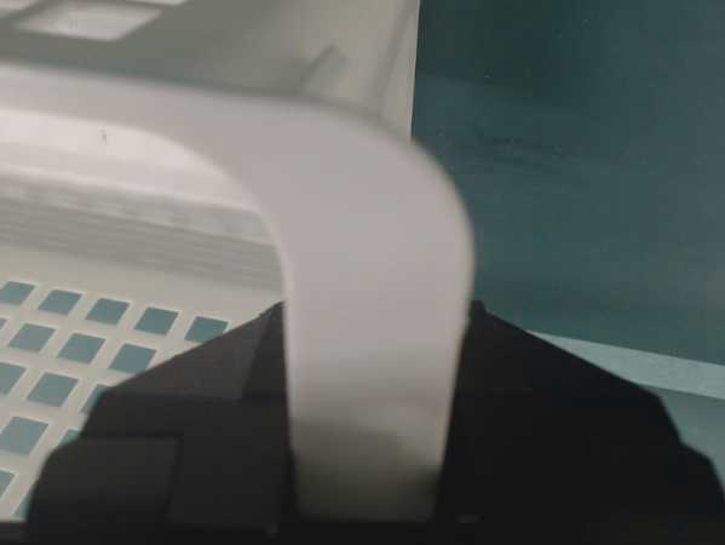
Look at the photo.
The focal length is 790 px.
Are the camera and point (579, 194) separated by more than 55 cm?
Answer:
No
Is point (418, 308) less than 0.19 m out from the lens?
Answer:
Yes
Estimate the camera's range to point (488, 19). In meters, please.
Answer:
Point (488, 19) sits about 0.206 m away.
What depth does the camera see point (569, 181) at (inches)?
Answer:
Its depth is about 9.0 in.
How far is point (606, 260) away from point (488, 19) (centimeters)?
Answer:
It comes to 8.1 cm.
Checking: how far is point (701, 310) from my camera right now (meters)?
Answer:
Around 0.240 m.
